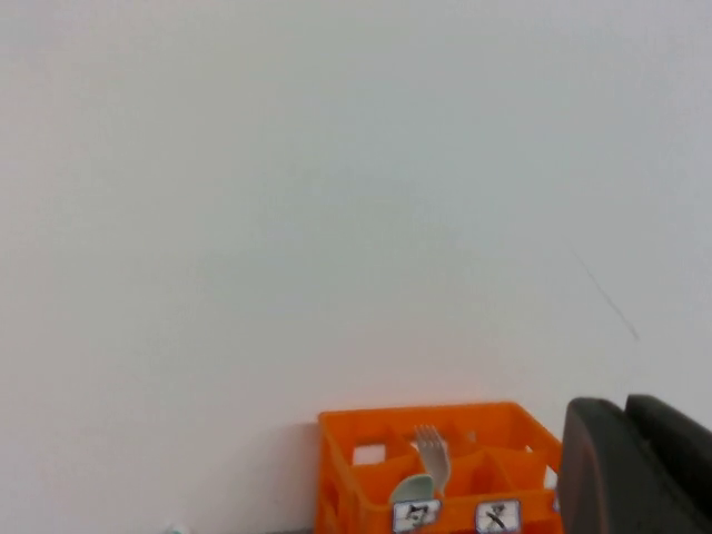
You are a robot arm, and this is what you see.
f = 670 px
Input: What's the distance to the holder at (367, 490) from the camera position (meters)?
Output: The holder at (367, 490) sits 0.527 meters from the camera.
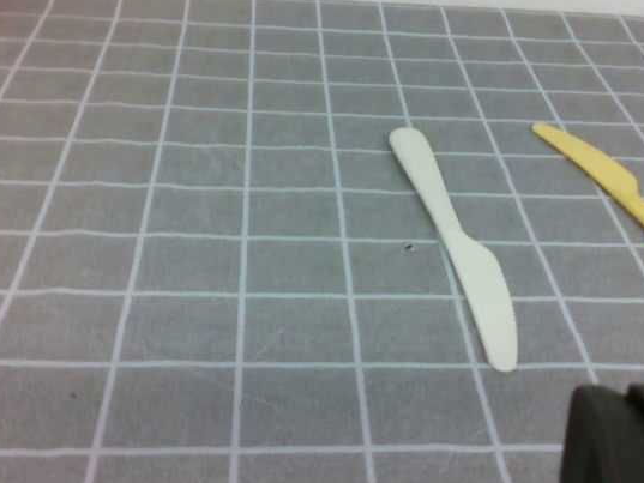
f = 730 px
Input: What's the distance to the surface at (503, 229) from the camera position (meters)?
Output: The surface at (503, 229) sits 0.378 meters from the camera.
